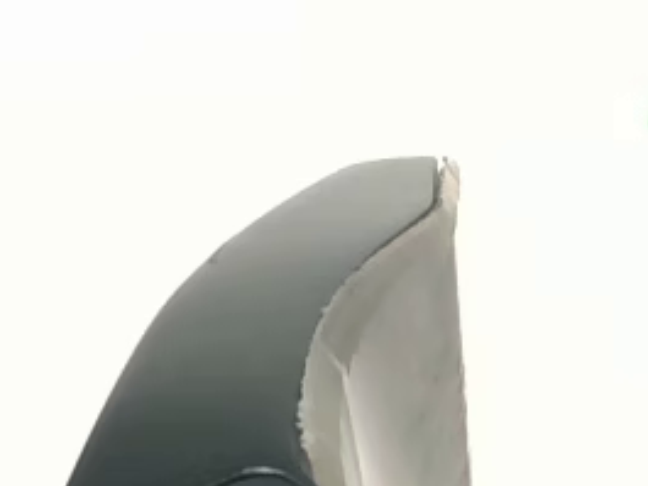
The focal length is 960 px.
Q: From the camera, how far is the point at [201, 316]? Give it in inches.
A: 3.6 in
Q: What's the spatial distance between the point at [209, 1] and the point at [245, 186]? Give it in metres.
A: 0.056 m
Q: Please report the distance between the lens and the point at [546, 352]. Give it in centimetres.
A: 28.0 cm
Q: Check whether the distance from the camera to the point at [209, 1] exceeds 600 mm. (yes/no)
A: no
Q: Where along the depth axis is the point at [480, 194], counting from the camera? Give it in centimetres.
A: 27.0 cm
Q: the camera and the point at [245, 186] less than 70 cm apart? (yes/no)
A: yes
